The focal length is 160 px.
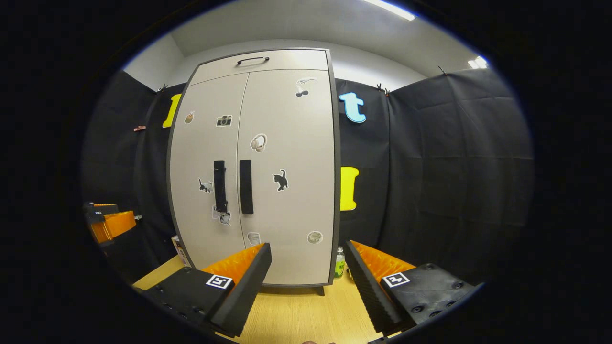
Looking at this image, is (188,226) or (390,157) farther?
(390,157)

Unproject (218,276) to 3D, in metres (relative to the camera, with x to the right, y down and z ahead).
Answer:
(-0.058, 0.075, 0.066)

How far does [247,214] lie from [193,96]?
0.471m

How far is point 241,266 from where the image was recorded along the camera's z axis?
9.3cm

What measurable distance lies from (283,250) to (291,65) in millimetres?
611

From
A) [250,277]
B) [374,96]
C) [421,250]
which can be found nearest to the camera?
[250,277]

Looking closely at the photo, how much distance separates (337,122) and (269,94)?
200mm

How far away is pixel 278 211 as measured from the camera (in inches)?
14.31

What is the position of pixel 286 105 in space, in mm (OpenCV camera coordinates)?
(-53, -204, 351)

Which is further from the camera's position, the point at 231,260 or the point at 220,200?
the point at 220,200

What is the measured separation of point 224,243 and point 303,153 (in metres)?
0.375

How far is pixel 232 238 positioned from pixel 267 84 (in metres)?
0.501

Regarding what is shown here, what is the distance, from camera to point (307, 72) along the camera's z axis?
1.141 ft

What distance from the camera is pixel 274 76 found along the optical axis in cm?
34.5

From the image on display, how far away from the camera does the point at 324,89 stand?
352 mm

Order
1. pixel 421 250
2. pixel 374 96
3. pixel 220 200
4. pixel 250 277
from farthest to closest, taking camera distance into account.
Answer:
pixel 374 96
pixel 421 250
pixel 220 200
pixel 250 277

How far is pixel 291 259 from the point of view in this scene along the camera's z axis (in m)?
0.370

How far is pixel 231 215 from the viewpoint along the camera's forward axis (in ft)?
1.187

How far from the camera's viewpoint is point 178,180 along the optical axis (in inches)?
13.74

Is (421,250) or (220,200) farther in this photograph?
(421,250)

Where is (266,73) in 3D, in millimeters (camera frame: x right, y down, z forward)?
(-120, -341, 344)

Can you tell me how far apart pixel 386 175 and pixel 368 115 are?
1.539 feet

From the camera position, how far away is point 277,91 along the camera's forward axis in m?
0.348
